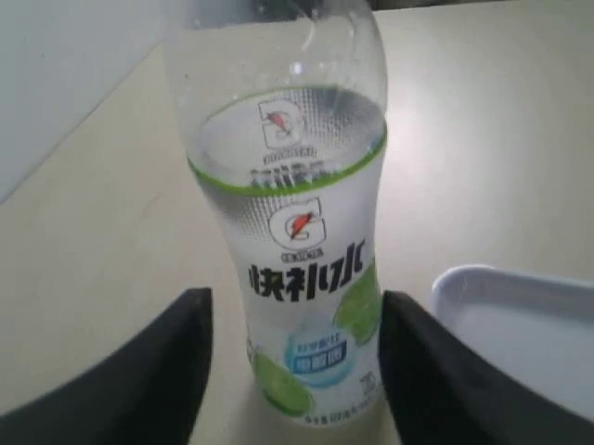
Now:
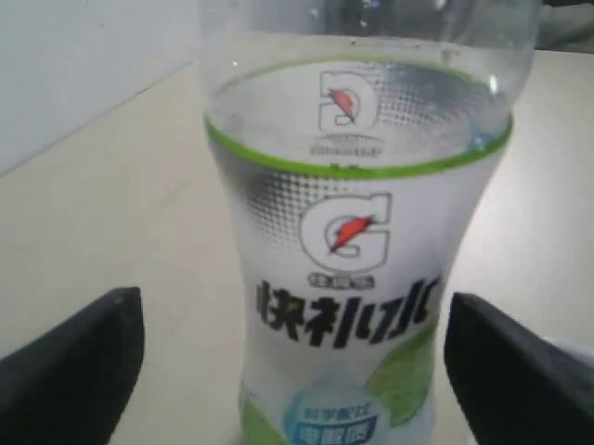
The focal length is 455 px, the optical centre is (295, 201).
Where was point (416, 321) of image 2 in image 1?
[356, 271]
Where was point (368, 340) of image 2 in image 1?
[328, 290]
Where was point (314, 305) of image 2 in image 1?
[288, 274]
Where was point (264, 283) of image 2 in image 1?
[252, 266]
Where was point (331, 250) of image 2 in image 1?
[291, 238]
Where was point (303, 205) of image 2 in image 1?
[268, 214]
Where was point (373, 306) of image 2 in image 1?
[326, 267]
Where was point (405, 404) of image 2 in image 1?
[364, 329]
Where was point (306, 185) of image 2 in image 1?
[267, 202]
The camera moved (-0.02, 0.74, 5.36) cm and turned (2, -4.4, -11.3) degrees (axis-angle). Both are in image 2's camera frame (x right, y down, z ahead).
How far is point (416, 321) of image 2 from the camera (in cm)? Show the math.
Same point in image 1: (356, 271)
Lens distortion: small
Corrected for the turn = (356, 271) rotated by (-2, 4.4, 11.3) degrees = (375, 303)
Disparity in x = 375 - 416 = -41 px
Pixels from centre = 375 - 295 = 80 px
Depth = (focal length × move right - pixels from centre × move ahead) / disparity = (455 × (-0.02) - 80 × 5.36) / (-41) = (-9.1 - 428.8) / (-41) = -437.9 / (-41) = 10.7 cm
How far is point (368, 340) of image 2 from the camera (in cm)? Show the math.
Same point in image 1: (328, 290)
Lens distortion: small
Corrected for the turn = (328, 290) rotated by (-2, 4.4, 11.3) degrees = (344, 316)
Disparity in x = 344 - 368 = -24 px
Pixels from centre = 344 - 295 = 49 px
Depth = (focal length × move right - pixels from centre × move ahead) / disparity = (455 × (-0.02) - 49 × 5.36) / (-24) = (-9.1 - 262.64) / (-24) = -271.74 / (-24) = 11.3 cm
